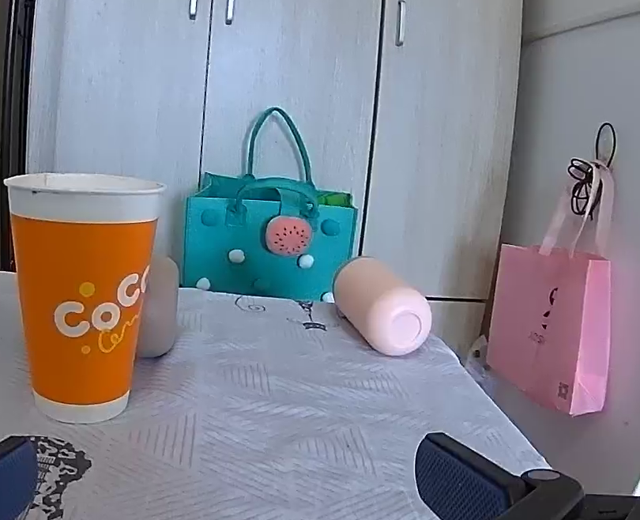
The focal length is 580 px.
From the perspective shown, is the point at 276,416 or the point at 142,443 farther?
the point at 276,416

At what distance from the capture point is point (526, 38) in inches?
50.86

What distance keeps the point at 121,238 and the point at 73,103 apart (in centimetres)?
90.6

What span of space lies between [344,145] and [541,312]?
517 millimetres

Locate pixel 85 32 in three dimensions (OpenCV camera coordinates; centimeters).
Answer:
(-44.0, -45.7, 102.9)

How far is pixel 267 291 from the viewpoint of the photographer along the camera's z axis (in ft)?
3.410

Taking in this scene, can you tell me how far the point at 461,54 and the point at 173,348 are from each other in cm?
104.9

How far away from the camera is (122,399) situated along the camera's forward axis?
1.061ft

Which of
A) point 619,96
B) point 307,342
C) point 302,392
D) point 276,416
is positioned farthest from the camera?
point 619,96

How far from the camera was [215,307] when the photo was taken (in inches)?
21.46

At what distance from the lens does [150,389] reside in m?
0.363

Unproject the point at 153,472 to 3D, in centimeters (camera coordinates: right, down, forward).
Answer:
(-8.3, 10.8, 27.7)

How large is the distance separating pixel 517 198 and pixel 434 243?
23.1 centimetres

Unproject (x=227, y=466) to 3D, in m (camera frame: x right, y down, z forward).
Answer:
(-0.047, 0.109, 0.295)

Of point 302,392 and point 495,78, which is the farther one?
point 495,78

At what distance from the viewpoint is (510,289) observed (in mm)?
1138

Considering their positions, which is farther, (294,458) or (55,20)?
(55,20)

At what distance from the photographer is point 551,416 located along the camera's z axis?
3.497ft

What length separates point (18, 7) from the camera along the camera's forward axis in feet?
3.480

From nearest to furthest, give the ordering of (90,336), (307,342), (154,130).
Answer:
(90,336), (307,342), (154,130)

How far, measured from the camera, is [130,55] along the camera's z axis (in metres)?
1.064

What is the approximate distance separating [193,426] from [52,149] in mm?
922

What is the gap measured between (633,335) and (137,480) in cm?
85.5
